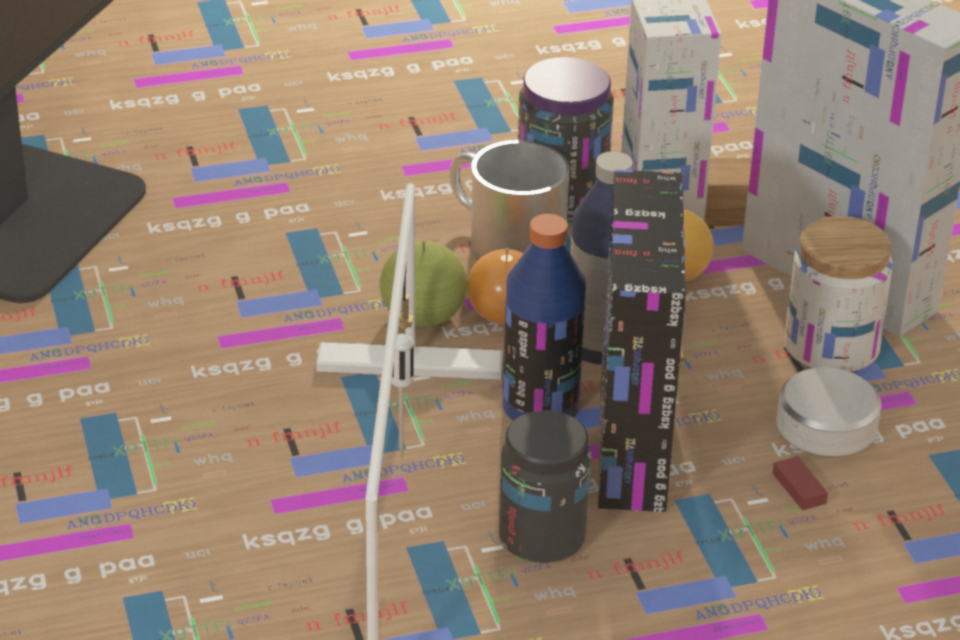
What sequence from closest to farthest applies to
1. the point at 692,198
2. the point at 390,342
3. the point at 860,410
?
the point at 390,342 < the point at 860,410 < the point at 692,198

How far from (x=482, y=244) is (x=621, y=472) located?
360 mm

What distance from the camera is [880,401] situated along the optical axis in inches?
78.93

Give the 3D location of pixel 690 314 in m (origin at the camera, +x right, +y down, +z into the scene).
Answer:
(0.190, -0.005, 2.150)

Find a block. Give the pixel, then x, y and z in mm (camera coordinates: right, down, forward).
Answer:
(800, 483), at (261, 133, 1948)

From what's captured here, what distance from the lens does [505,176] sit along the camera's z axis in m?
2.23

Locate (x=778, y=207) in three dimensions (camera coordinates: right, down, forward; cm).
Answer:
(27.2, -10.2, 217.2)

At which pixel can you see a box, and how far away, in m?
(672, 92), 2.157 m

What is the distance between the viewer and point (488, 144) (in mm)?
2370

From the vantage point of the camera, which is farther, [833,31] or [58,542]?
[833,31]

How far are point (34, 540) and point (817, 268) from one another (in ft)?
2.26

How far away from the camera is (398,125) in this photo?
7.856 ft

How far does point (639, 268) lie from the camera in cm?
182.6

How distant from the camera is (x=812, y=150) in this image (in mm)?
2110

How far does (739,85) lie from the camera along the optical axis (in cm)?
247.0

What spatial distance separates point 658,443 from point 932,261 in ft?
1.21

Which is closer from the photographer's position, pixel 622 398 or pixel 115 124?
pixel 622 398

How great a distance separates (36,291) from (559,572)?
0.58 metres

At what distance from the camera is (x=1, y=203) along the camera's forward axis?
2.21 meters
